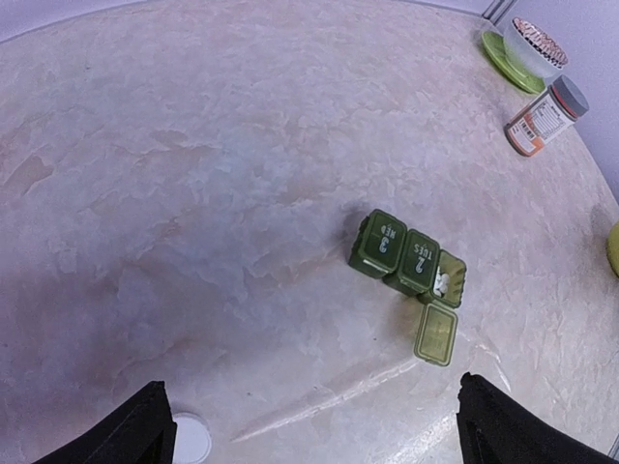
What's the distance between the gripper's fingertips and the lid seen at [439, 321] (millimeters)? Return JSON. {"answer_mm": 150}
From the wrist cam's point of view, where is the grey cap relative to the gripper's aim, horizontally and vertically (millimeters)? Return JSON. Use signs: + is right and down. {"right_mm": 282, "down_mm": -99}
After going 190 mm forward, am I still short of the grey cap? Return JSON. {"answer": true}
